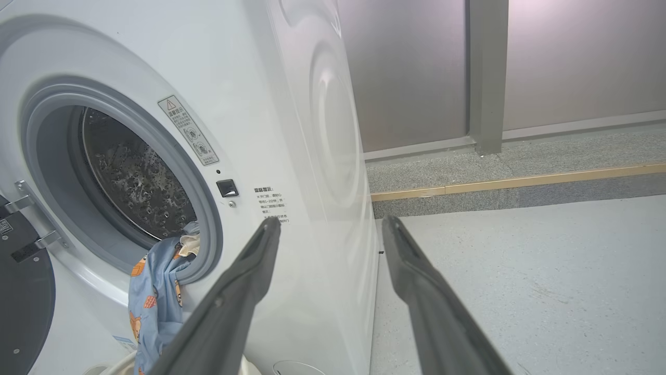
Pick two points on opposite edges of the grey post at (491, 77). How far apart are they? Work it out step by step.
Physical size ≈ 13.0 cm
Opposite edges: (469, 77), (505, 77)
Size in the image = 505 - 469 = 36 px
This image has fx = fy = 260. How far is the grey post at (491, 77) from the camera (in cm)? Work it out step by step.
Distance from the camera = focal length × physical size / size in the image = 260 × 13.0 / 36 = 93.9 cm
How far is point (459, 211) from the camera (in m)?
0.95
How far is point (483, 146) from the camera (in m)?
1.05
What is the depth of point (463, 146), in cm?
110.7
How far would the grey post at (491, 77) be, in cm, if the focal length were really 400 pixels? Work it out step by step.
Distance from the camera = focal length × physical size / size in the image = 400 × 13.0 / 36 = 144.4 cm
